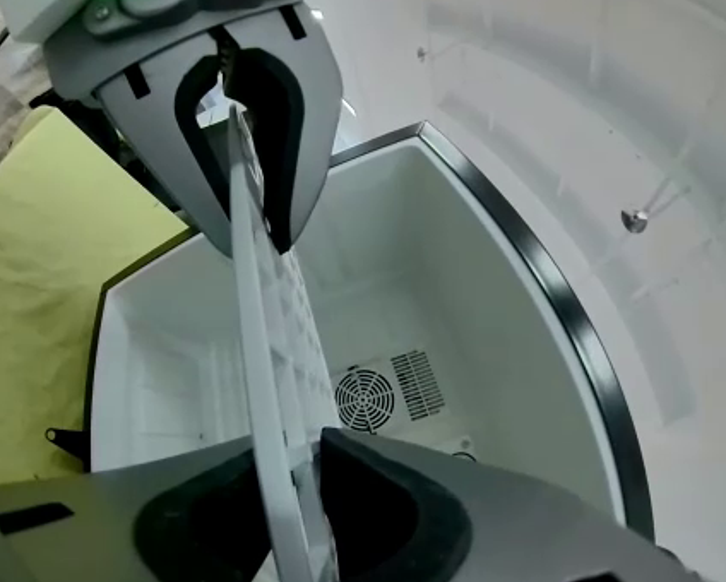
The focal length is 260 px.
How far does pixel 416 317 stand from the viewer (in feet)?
1.238

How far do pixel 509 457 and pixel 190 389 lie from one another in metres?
0.428

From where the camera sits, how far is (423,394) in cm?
32.9

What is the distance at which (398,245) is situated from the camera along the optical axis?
14.03 inches

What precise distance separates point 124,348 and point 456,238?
0.399m

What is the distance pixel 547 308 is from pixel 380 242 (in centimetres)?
22.3

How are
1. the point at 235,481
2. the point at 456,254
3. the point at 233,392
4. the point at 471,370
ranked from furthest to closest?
the point at 233,392 > the point at 471,370 > the point at 456,254 > the point at 235,481

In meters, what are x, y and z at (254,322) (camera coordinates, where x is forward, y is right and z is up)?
(0.081, -0.036, -0.011)

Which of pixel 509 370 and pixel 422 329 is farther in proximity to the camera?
pixel 422 329

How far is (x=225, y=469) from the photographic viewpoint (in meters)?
0.056

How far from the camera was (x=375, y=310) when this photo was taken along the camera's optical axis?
1.282ft

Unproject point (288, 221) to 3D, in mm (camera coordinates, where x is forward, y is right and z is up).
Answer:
(118, -35, 34)

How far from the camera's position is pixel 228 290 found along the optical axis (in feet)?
1.013

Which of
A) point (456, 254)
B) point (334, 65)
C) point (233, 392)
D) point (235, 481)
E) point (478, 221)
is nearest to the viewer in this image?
point (235, 481)

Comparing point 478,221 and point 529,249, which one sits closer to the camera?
point 529,249

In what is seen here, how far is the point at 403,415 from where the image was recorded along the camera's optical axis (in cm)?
32.0

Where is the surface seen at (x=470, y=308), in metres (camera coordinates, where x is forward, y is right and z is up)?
(0.262, 0.109, -0.017)

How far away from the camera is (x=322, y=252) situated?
32.6cm

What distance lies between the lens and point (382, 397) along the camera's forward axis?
33.1 cm

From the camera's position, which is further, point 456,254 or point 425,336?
point 425,336

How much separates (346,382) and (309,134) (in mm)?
311

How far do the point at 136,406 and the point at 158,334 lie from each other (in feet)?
0.354

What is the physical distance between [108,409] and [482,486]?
0.342 meters
